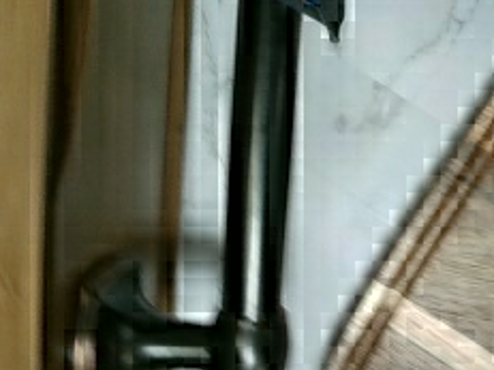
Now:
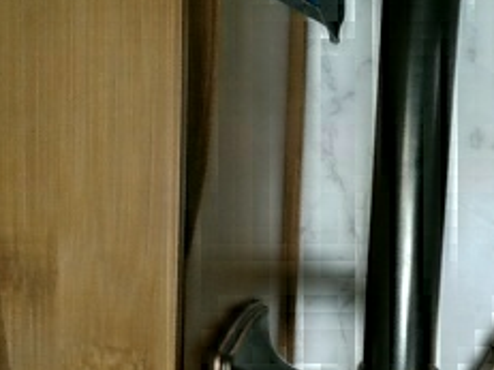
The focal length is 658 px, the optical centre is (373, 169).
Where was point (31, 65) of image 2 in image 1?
out of view
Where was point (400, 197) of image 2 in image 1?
[250, 159]
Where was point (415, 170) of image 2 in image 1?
[263, 136]
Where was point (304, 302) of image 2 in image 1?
[184, 268]
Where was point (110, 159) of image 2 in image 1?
out of view
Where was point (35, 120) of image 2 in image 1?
out of view
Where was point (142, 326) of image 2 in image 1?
[10, 248]
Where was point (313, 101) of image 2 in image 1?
[195, 86]
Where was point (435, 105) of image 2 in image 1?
[280, 83]
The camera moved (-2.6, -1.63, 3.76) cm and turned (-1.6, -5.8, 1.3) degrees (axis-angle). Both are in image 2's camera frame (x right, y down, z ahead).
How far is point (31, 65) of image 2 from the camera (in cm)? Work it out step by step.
Match in image 1: out of view, so can't triangulate
Depth by eye: about 13.9 cm
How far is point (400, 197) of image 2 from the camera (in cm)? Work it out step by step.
Match in image 1: (250, 159)
Lens distortion: small
Without the rotation = (250, 159) rotated by (1.6, 5.8, -1.3) degrees = (317, 143)
Parallax in x = 317 - 400 = -83 px
Pixels from centre = 317 - 373 = -56 px
Depth = (focal length * move right - pixels from centre * move ahead) / parallax = (658 * (-2.6) - (-56) * 3.76) / (-83) = (-1710.8 - (-210.56)) / (-83) = -1500.24 / (-83) = 18.1 cm
